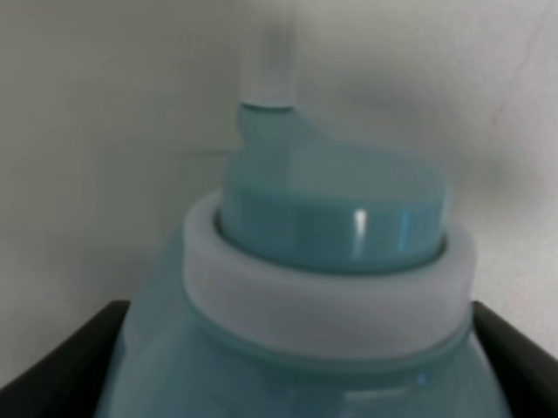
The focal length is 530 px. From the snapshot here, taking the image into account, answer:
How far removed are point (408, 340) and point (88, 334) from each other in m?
0.074

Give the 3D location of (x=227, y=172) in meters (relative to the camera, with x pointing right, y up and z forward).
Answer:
(-0.013, 0.009, 0.126)

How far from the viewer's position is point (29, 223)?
5.31 inches

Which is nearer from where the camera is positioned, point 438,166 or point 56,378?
point 56,378

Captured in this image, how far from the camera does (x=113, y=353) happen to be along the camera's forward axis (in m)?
0.111

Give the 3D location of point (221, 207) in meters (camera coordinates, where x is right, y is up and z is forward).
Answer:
(-0.015, 0.000, 0.131)

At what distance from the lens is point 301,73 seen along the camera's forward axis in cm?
11.7

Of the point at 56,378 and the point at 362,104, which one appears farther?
the point at 362,104

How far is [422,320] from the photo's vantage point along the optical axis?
0.130 metres

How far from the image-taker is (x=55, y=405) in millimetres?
86

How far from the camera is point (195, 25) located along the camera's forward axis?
0.116 metres

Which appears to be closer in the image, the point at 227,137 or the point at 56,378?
the point at 56,378

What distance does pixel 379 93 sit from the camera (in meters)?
0.116

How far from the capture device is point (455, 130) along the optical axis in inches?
4.60

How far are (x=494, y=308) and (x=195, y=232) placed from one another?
0.245 ft

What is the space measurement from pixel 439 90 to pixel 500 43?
0.015 metres

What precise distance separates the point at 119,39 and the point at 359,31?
52mm
